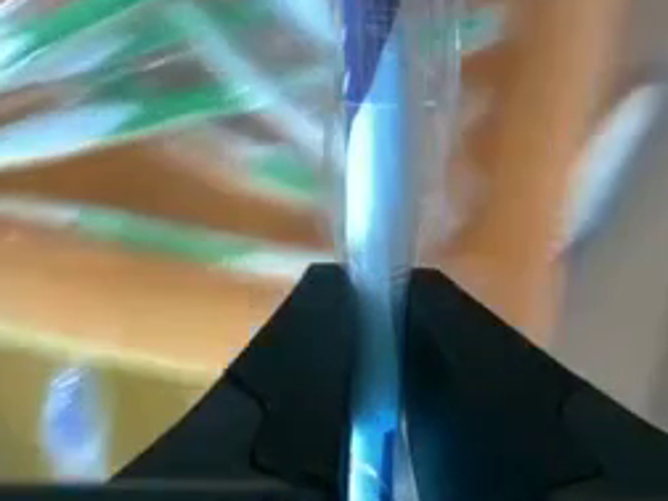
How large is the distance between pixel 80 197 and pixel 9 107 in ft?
0.119

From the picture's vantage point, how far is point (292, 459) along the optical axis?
0.063m

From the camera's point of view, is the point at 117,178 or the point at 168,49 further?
the point at 117,178

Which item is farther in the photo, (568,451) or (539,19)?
(539,19)

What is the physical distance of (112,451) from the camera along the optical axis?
0.284 m

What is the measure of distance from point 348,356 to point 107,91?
0.646 ft

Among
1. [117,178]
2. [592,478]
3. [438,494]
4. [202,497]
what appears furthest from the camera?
[117,178]

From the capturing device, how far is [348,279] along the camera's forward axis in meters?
0.101

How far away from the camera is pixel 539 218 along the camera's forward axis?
0.922 ft

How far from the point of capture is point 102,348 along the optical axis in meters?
0.219

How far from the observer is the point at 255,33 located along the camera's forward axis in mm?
248

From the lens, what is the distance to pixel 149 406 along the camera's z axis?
28.5cm

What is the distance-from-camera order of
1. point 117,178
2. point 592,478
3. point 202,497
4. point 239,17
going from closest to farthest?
point 202,497 < point 592,478 < point 239,17 < point 117,178

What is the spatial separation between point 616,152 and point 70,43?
174 millimetres

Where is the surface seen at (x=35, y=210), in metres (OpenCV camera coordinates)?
(-0.095, -0.013, 0.269)

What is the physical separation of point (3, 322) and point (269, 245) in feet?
0.279

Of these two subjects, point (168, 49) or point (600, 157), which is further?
point (600, 157)

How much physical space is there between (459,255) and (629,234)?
5.5cm

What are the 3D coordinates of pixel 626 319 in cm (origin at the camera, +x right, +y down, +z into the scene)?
(9.5, 2.2, 28.6)

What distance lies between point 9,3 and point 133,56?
4.3 cm

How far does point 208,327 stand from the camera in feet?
0.788

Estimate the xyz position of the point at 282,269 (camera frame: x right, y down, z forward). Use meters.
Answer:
(-0.016, 0.005, 0.271)

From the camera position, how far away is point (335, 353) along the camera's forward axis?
0.081 metres
